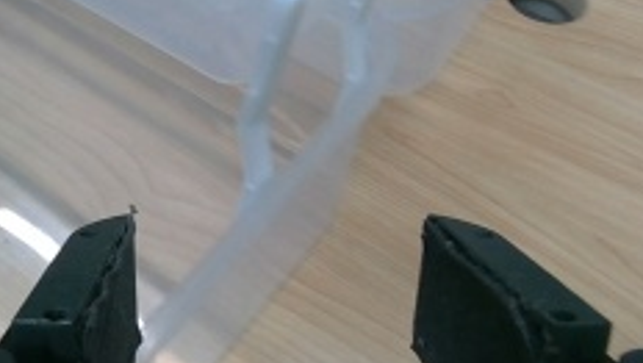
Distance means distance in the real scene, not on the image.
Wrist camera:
### I want to know how far pixel (x=90, y=114) is from pixel (x=439, y=295).
27 cm.

### Pixel (x=439, y=295) or pixel (x=508, y=48), which one's closer?
Pixel (x=439, y=295).

### Is pixel (x=162, y=259) or pixel (x=90, y=114) the nearer one?
Pixel (x=162, y=259).

### Camera-to-pixel (x=533, y=128) range?
35 cm.

### Please report the distance between the lens and pixel (x=541, y=170).
33 cm.

### If I'm looking through this camera, how far away is pixel (x=533, y=239)?
31 cm.

